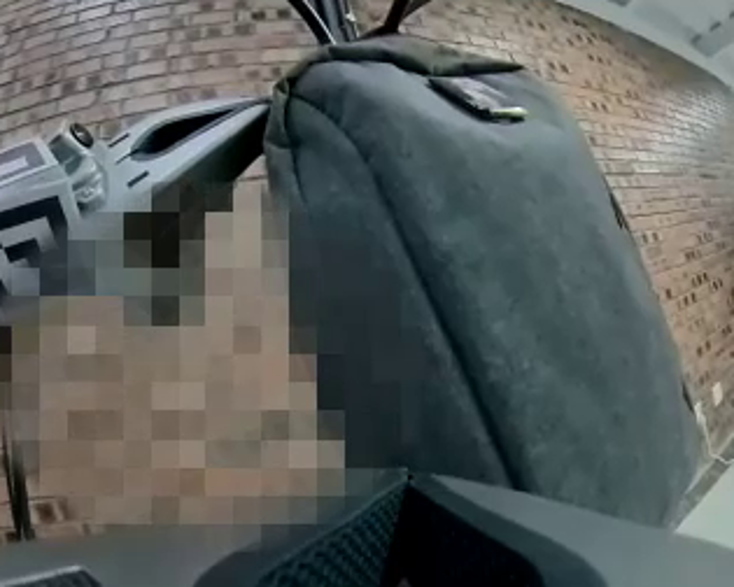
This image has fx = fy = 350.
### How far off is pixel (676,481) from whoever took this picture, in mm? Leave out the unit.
145

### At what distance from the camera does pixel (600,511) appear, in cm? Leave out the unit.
11.9

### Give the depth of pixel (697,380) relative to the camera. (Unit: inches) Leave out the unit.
41.3

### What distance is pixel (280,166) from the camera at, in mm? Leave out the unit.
177

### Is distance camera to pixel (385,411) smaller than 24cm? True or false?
true

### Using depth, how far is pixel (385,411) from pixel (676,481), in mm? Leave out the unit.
185

